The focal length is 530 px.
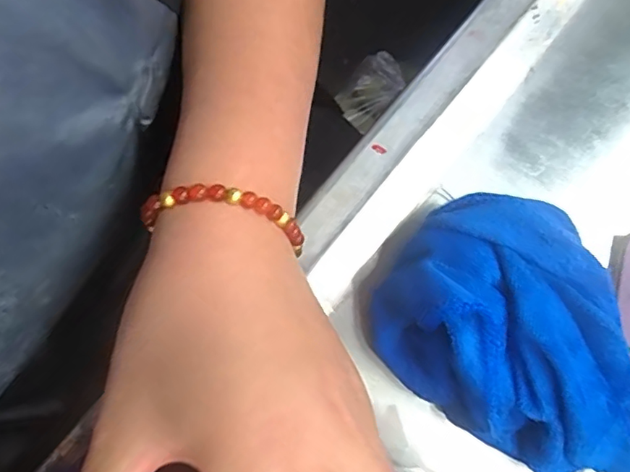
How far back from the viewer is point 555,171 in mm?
272

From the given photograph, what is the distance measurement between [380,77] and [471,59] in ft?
2.141

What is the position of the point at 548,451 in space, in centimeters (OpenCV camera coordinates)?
(10.2, 9.3, 22.7)

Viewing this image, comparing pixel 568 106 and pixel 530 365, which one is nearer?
pixel 530 365

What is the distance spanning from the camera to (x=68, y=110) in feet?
0.636

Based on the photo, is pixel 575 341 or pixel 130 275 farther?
pixel 130 275

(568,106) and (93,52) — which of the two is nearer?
(93,52)

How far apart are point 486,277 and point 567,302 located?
0.035 m

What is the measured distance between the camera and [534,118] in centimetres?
28.1

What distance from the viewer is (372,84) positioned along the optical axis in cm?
90.7

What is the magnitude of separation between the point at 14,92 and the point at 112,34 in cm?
3.9

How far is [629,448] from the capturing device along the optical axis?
0.757 ft

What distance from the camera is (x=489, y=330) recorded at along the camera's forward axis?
0.207 m

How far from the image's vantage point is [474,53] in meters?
0.281

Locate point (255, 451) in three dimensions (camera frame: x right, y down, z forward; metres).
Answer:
(-0.015, 0.057, 0.147)

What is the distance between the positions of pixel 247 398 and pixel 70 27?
0.136 m

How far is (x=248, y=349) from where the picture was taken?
0.160 meters

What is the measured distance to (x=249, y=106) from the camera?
209 mm

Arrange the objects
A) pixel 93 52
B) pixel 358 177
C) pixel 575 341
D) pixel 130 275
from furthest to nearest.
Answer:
pixel 130 275
pixel 358 177
pixel 575 341
pixel 93 52

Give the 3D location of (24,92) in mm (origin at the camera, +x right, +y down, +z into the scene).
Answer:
(-94, -47, 181)

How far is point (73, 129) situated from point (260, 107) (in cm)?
6.8

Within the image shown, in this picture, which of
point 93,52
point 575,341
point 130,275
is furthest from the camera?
point 130,275

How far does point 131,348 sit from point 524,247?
0.157 meters
